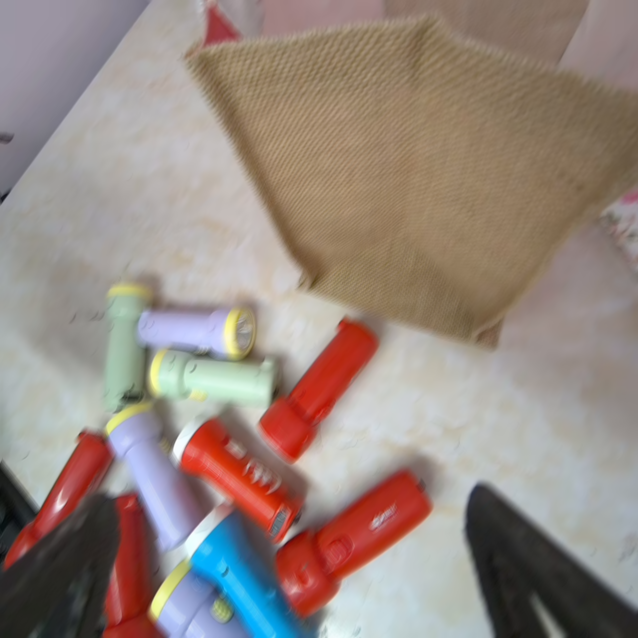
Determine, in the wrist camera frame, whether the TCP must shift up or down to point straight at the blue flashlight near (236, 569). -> Down
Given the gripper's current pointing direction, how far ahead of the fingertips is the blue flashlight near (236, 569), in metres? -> Approx. 0.100 m
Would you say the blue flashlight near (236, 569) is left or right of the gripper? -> Left
